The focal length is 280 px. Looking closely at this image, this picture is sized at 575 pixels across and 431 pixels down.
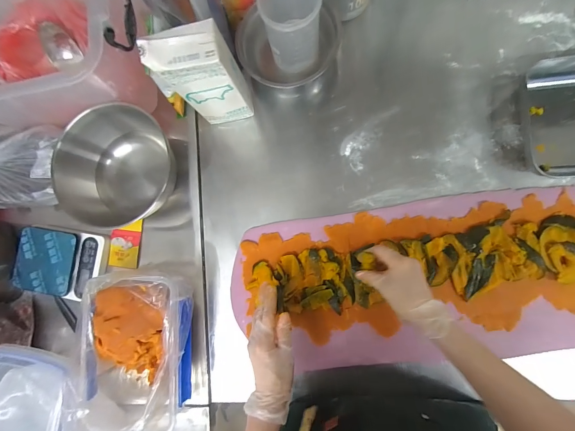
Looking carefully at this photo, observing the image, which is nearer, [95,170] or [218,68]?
[218,68]

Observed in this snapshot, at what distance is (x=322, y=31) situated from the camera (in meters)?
0.52

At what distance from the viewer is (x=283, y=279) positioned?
0.50m

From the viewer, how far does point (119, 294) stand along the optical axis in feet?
1.53

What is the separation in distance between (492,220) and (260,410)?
47.4cm

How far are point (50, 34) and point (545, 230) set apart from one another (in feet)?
3.13

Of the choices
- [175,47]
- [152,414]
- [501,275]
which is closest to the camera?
[175,47]

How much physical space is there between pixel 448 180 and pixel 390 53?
0.38 m

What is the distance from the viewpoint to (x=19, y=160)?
1.717ft

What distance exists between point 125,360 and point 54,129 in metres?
0.45

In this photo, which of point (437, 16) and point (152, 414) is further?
point (437, 16)

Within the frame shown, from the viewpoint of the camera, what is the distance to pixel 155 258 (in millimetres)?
557

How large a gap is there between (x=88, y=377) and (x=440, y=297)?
2.018 feet

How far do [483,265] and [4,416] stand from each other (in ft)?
2.77

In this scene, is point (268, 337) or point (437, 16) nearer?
point (268, 337)

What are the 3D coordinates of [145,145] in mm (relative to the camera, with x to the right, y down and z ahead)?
(-277, -136, 543)

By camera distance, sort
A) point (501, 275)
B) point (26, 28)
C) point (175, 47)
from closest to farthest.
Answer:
1. point (175, 47)
2. point (501, 275)
3. point (26, 28)

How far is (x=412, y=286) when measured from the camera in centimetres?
38.8

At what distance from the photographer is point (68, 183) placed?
0.51 meters

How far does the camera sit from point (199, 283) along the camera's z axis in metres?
0.54

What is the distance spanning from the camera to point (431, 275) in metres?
0.48

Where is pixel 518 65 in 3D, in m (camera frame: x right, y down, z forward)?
(0.416, -0.269, 0.500)

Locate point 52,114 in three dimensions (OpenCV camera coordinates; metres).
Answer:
(-0.459, -0.198, 0.544)
